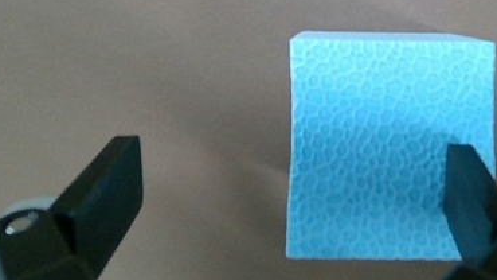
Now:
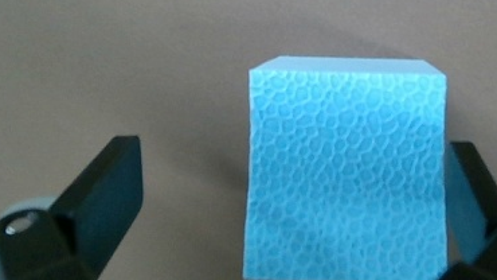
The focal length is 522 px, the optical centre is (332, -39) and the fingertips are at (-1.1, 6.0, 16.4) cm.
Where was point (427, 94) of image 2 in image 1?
[476, 62]
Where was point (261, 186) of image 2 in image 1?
[304, 160]
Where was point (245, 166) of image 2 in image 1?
[286, 140]
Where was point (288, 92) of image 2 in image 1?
[331, 62]
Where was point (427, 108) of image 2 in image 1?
[476, 76]
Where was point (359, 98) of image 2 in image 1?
[406, 68]
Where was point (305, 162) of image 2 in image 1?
[350, 134]
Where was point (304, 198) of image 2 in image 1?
[349, 172]
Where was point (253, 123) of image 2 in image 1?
[294, 95]
